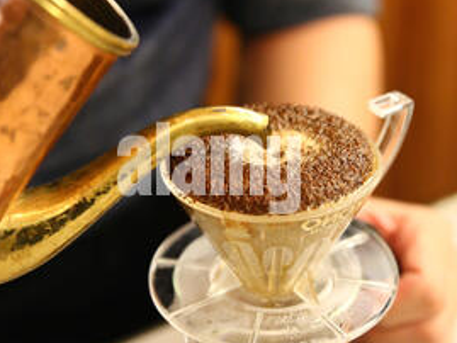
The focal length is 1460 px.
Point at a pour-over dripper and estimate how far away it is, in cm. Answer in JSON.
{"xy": [294, 235], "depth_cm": 72.4}
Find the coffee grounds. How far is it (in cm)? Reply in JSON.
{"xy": [318, 162], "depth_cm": 72.6}
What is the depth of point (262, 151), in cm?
73.2
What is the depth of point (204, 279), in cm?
80.5
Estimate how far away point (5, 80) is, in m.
0.651
